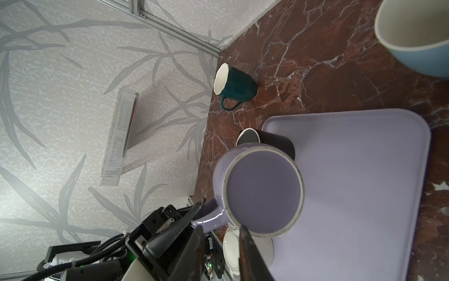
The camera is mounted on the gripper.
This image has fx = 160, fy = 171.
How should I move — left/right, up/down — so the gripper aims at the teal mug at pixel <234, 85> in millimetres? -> 38 millimetres to the right and 24 millimetres up
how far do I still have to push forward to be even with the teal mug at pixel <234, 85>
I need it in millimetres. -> roughly 388 millimetres
